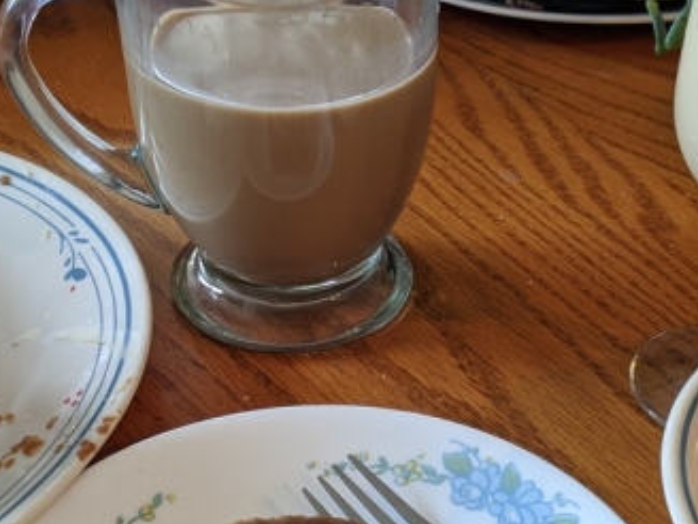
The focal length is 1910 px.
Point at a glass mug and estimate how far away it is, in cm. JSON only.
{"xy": [260, 82], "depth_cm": 56.2}
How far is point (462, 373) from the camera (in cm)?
57.2
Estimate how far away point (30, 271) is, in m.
0.609
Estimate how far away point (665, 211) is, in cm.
62.8
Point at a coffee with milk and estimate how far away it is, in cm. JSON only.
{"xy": [284, 133], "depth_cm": 55.2}
